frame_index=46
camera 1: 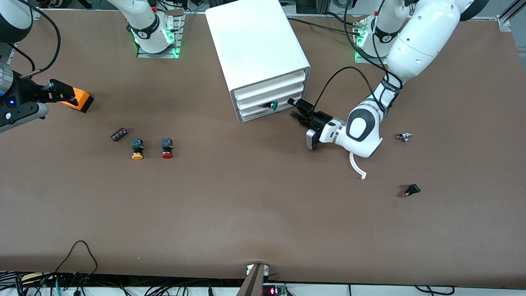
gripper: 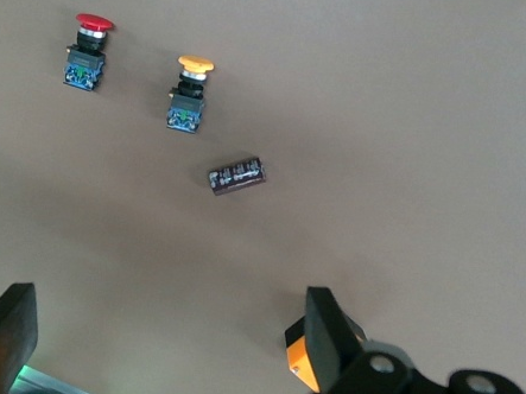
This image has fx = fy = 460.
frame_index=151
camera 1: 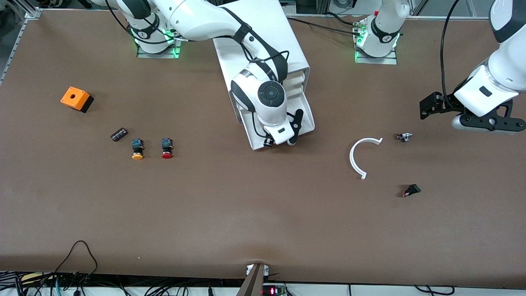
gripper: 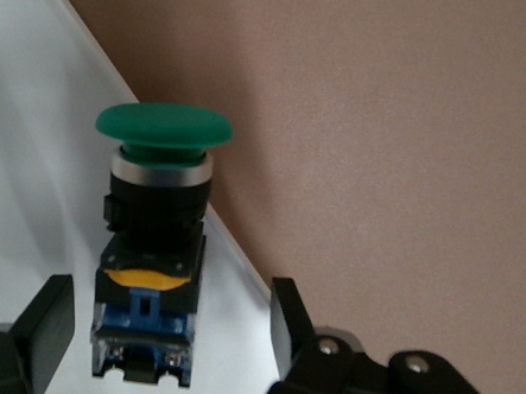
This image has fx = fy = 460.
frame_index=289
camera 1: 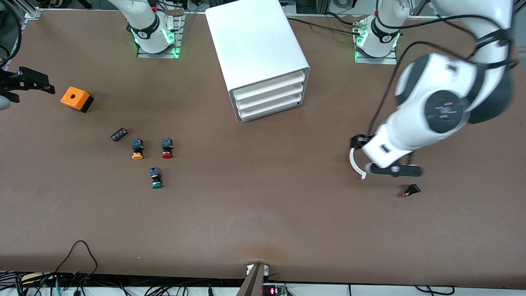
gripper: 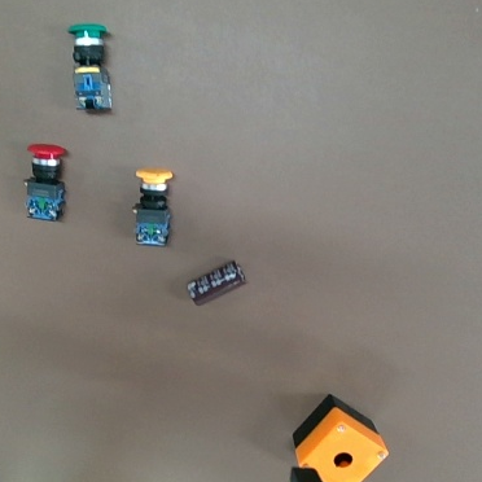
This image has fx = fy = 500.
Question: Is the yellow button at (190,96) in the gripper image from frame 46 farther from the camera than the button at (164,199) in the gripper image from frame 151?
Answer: yes

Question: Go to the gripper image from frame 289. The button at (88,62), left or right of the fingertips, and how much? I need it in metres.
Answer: left by 0.077 m

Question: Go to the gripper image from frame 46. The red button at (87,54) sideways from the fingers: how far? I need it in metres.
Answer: left by 0.113 m

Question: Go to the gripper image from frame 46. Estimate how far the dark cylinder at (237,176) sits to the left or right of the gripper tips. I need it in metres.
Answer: right by 0.051 m

